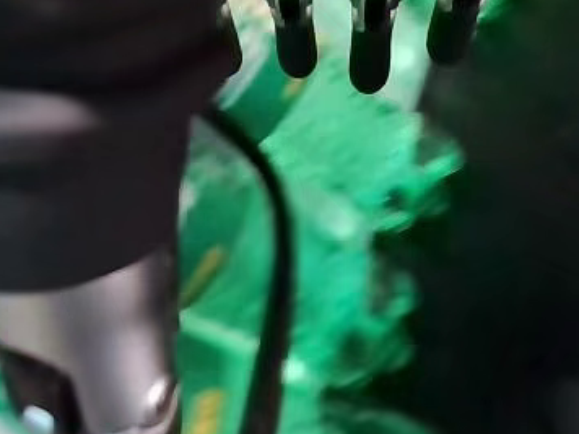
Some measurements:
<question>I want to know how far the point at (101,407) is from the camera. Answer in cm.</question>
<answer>Approximately 7.6 cm.</answer>
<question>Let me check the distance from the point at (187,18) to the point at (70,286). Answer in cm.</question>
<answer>Roughly 3.6 cm in a straight line.</answer>
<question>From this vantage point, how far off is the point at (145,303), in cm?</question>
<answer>The point at (145,303) sits about 7.3 cm away.</answer>
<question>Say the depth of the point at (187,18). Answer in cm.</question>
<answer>Its depth is about 5.7 cm.</answer>
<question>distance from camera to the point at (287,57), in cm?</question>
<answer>That's 17.5 cm.</answer>
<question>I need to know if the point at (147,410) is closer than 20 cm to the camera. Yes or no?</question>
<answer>yes</answer>
